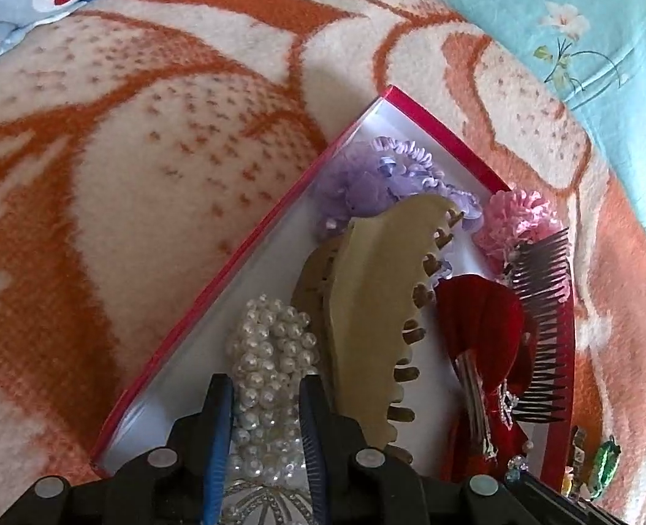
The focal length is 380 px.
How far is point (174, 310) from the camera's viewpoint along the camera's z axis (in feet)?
0.423

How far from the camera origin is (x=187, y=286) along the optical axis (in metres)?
0.136

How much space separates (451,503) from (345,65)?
313 mm

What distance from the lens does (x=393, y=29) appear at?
34.9cm

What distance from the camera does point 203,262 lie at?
0.477ft

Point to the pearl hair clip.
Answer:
(274, 359)

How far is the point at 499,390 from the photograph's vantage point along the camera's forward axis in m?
0.166

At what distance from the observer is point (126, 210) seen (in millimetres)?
138

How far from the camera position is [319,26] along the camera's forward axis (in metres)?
0.302

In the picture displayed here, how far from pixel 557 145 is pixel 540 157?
53mm

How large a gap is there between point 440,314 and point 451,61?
0.328 meters

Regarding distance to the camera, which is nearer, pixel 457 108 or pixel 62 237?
pixel 62 237

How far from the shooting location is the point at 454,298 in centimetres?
18.5

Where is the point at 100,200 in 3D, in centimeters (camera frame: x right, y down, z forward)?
(-9.0, -2.7, 13.4)

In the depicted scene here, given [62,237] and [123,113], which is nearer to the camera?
[62,237]

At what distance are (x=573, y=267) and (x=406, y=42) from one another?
307 millimetres

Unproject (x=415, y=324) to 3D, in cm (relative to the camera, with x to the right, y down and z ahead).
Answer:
(3.6, 2.3, 14.2)
